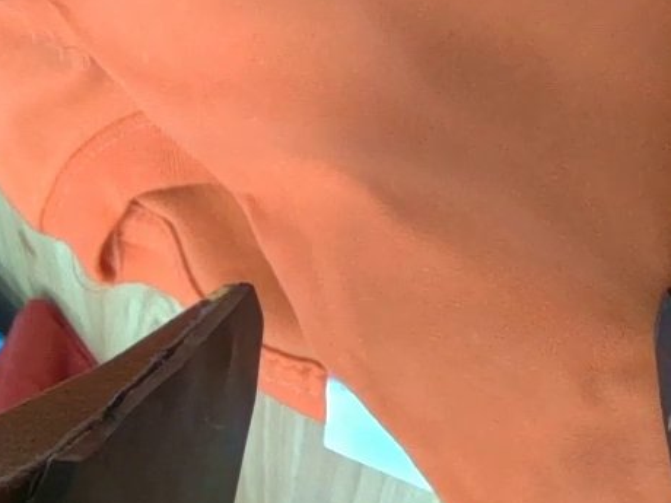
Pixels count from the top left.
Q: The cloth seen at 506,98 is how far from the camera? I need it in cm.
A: Its depth is about 14.1 cm.
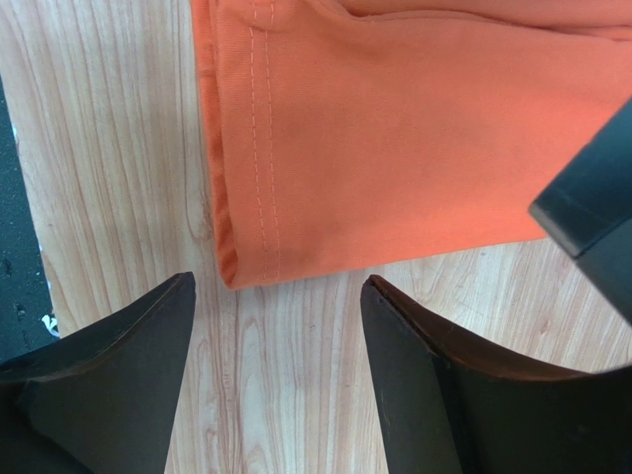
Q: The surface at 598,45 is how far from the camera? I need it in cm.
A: Its depth is about 18.7 cm.
